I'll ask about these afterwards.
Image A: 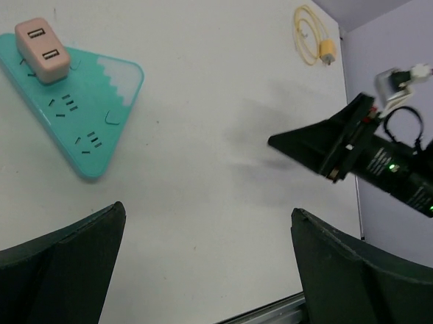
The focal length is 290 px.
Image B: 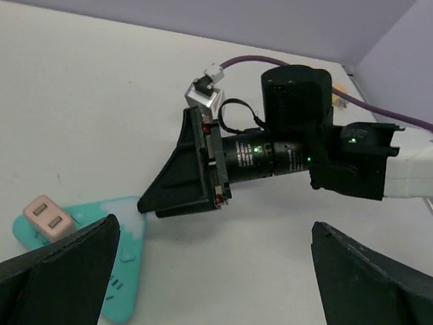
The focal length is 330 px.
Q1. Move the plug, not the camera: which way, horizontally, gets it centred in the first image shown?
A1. Right.

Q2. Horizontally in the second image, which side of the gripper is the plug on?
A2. Left.

